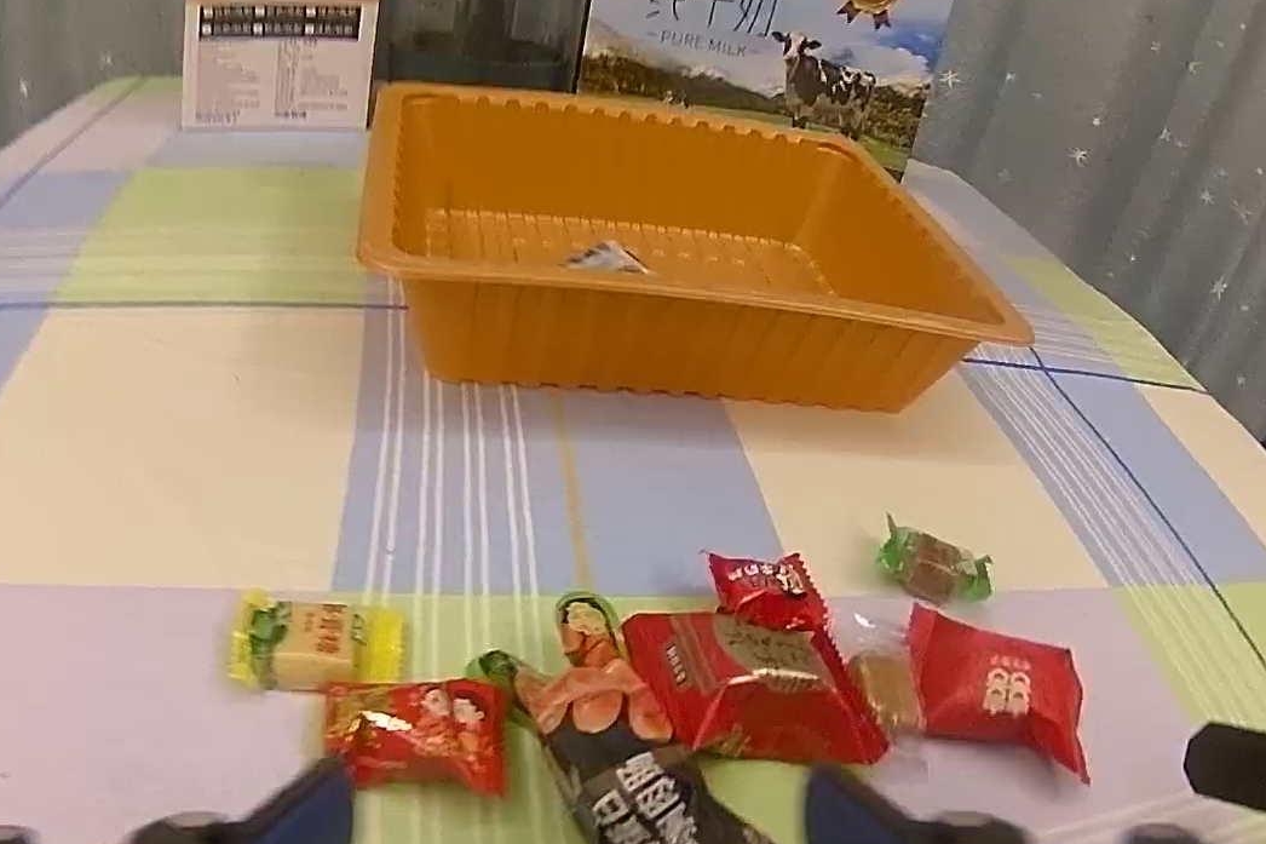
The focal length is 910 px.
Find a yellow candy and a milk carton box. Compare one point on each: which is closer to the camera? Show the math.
Yellow candy: pixel (320, 641), depth ≈ 22.5 cm
Milk carton box: pixel (767, 21), depth ≈ 54.8 cm
Compare the depths: 22.5 < 54.8
Closer to the camera: yellow candy
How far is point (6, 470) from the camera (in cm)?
26.6
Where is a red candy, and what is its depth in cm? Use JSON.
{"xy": [423, 735], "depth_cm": 20.2}
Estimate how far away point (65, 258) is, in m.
0.374
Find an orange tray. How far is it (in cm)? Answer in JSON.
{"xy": [695, 348], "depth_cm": 33.5}
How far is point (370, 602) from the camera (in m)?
0.254
